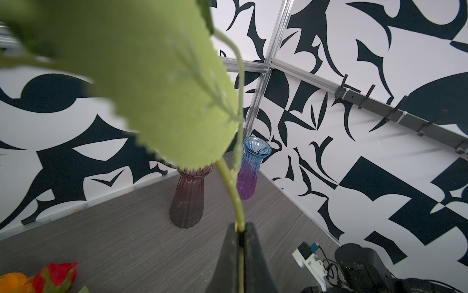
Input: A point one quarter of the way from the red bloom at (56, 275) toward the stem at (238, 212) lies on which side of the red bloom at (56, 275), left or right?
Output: Right.
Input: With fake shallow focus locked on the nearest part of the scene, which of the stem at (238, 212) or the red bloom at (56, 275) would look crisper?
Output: The stem.
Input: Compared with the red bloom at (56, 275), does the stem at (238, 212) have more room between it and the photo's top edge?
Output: No.
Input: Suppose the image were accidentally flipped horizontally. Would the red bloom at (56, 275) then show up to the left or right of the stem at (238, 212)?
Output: Right.
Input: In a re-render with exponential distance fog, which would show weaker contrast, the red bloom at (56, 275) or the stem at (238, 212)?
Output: The red bloom.
